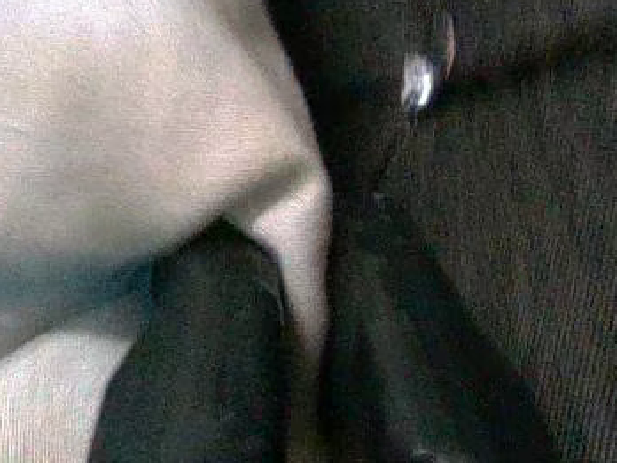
Please tell me the depth of the surface at (x=568, y=424) as seen from the camera. (in centimeters) Round it.
Answer: roughly 9 cm
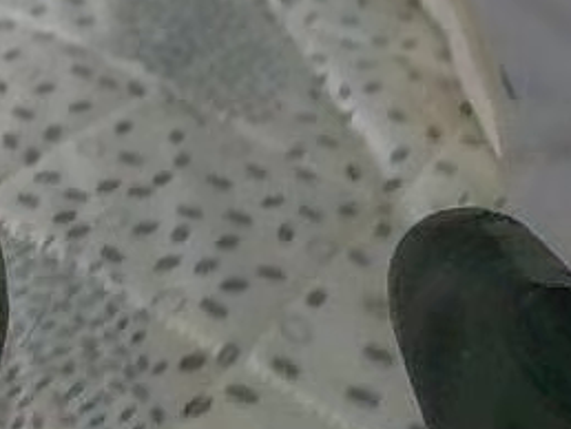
Please tell me the depth of the surface at (x=56, y=60) as seen from the camera. (in centimeters) Round it.
Answer: roughly 35 cm
